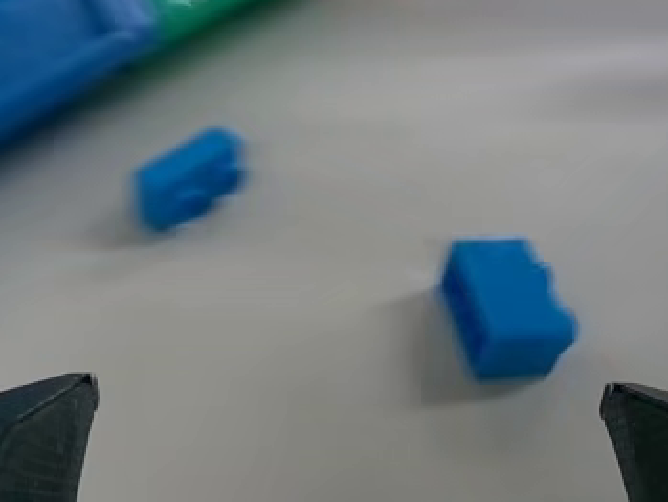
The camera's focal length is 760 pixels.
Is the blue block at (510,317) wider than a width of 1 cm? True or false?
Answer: true
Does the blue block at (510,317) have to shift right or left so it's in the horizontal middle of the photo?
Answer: left
